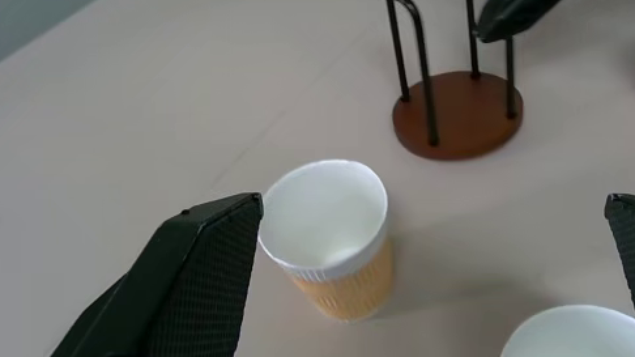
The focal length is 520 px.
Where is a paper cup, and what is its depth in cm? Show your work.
Location: (323, 226)
Opposite edges: (318, 162), (331, 316)
Apparent size = √((331 − 318)² + (316 − 162)²) = 155 px
Real size ≈ 9.3 cm
Distance = focal length × real size / apparent size = 520 × 9.3 / 155 = 31.2 cm
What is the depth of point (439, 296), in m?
0.331
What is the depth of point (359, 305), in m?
0.308
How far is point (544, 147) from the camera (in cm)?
39.0
